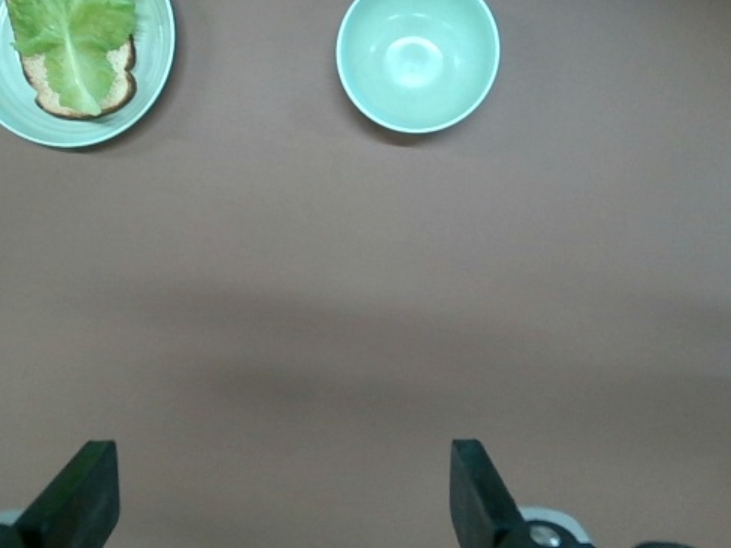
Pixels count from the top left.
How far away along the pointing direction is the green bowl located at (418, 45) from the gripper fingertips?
approximately 378 millimeters
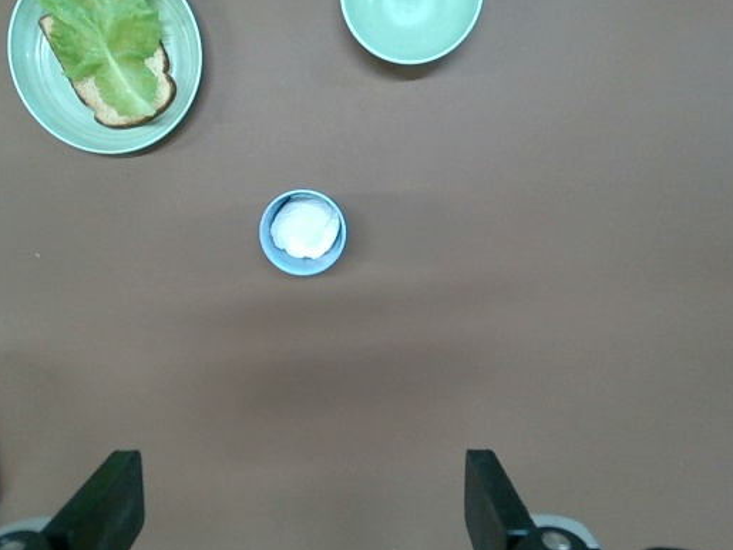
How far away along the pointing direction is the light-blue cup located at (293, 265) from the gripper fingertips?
approximately 394 millimeters
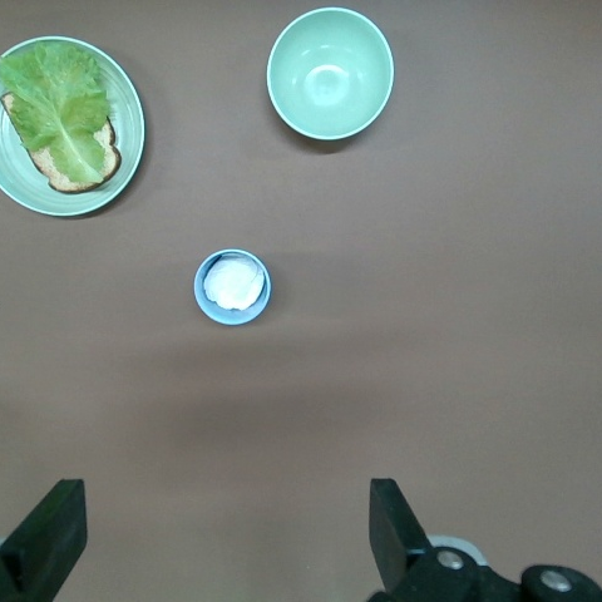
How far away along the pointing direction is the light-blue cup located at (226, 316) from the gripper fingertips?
approximately 395 millimeters
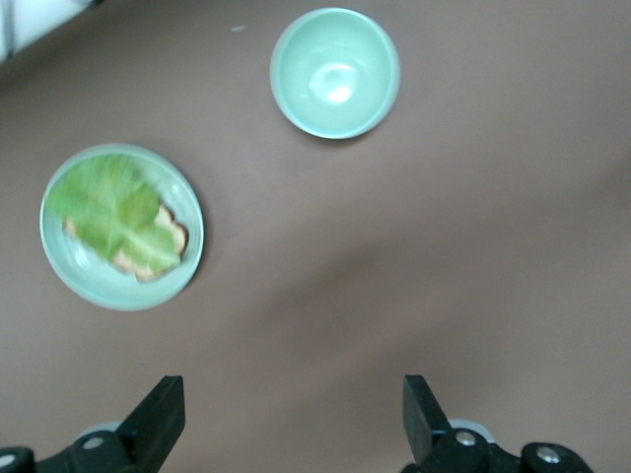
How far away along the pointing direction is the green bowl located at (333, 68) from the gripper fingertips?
approximately 309 millimeters
